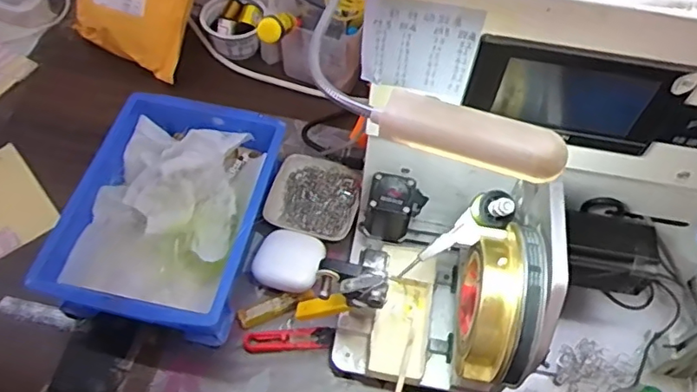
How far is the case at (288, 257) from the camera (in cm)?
59.5
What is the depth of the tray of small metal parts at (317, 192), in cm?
63.8
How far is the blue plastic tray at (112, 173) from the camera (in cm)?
59.6
